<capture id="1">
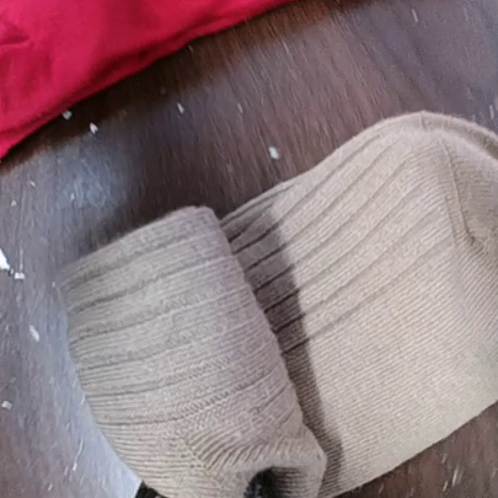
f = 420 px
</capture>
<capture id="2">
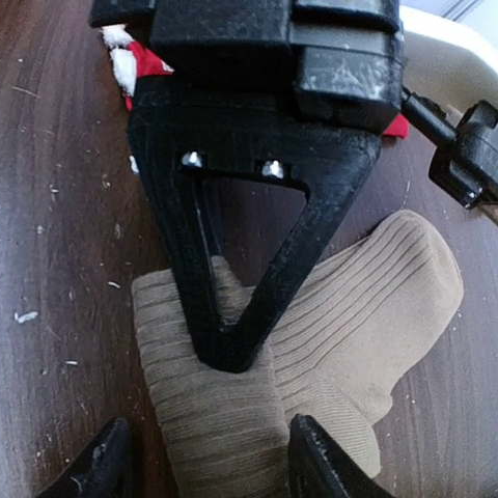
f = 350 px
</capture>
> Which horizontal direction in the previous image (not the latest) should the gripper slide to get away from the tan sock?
Left
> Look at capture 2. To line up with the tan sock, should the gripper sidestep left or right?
Right
